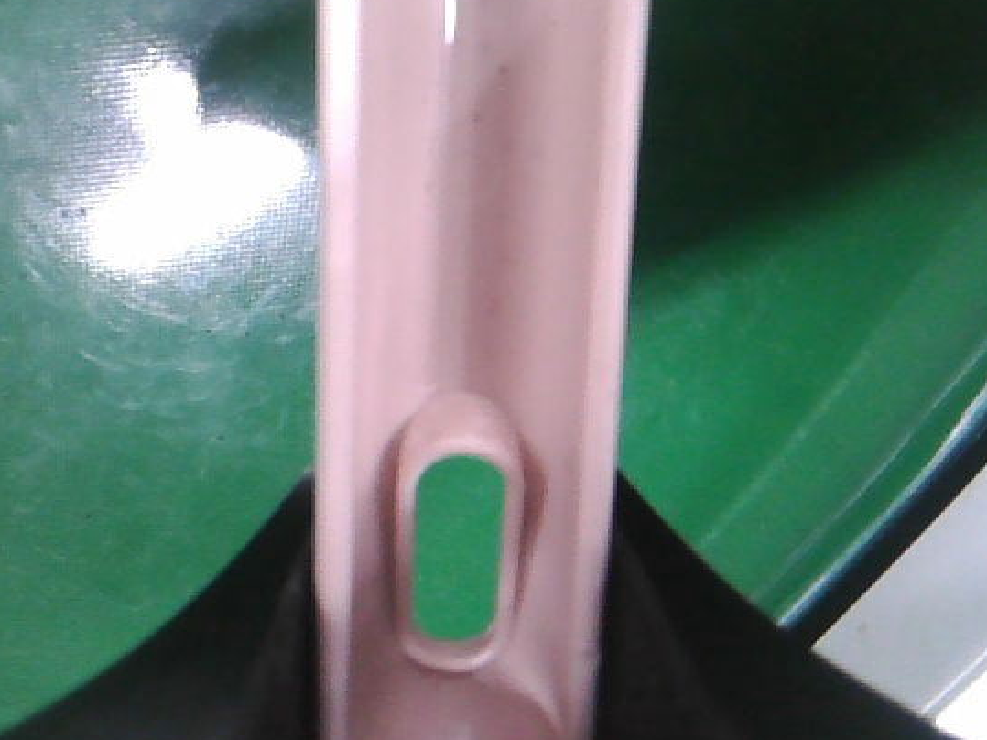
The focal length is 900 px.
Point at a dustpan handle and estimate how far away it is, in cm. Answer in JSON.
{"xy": [486, 19], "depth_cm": 11.6}
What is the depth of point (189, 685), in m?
0.069
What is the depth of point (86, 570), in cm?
20.7
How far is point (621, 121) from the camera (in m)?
0.099
